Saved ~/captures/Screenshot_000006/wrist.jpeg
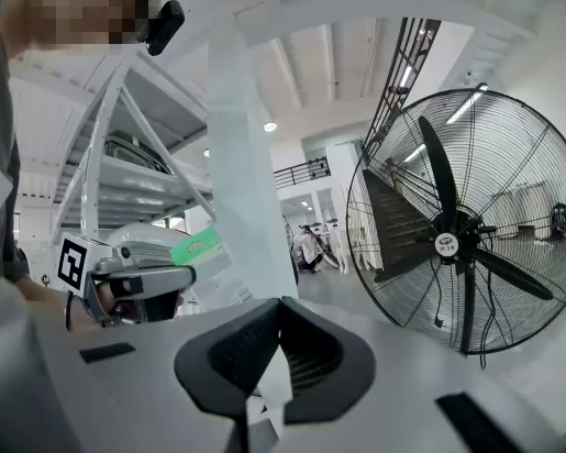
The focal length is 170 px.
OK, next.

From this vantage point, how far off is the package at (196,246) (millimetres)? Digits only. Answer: 197
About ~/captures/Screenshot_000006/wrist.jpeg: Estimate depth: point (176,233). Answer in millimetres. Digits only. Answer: 553
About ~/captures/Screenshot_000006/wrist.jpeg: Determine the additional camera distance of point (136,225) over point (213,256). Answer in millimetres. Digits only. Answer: 219
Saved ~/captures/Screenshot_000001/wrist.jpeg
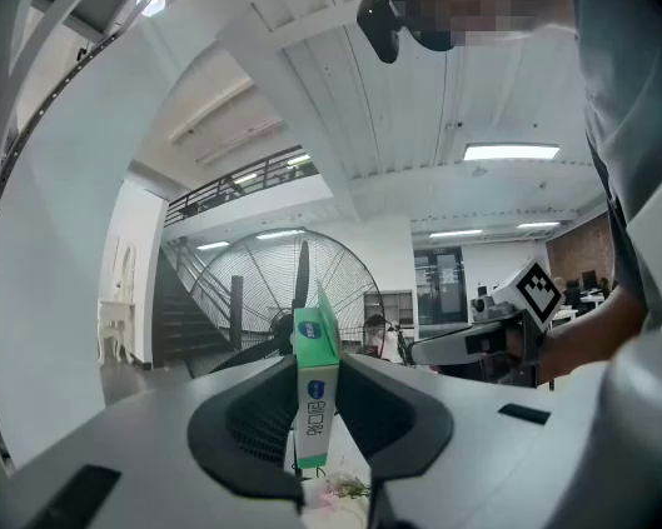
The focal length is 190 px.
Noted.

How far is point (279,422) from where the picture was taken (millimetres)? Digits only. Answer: 80
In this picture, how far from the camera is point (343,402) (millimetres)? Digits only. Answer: 92
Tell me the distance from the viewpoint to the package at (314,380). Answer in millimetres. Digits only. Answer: 93
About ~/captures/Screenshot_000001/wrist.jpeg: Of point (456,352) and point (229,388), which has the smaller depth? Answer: point (229,388)
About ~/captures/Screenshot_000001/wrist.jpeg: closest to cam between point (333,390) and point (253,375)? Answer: point (253,375)
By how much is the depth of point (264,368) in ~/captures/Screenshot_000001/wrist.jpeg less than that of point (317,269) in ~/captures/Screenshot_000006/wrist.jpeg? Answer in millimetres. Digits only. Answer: 3466
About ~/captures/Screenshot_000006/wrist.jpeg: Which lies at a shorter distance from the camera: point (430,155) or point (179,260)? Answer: point (179,260)
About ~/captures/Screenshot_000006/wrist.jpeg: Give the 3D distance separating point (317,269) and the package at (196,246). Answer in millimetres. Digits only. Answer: 3581
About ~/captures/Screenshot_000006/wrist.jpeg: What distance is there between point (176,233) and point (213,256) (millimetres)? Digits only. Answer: 464
